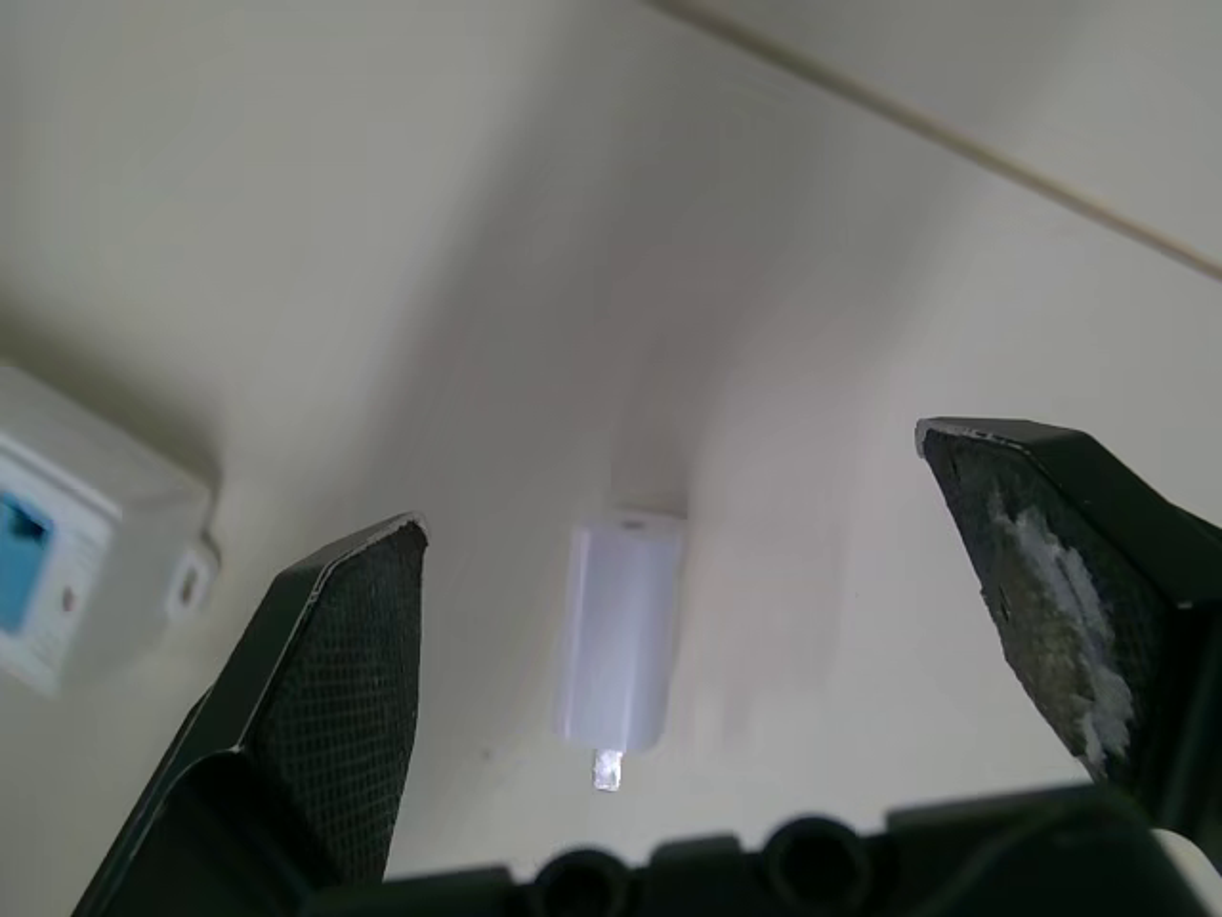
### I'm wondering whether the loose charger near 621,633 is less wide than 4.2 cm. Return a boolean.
true

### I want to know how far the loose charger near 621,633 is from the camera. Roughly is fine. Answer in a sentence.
The range from the camera to the loose charger near 621,633 is 0.16 m.

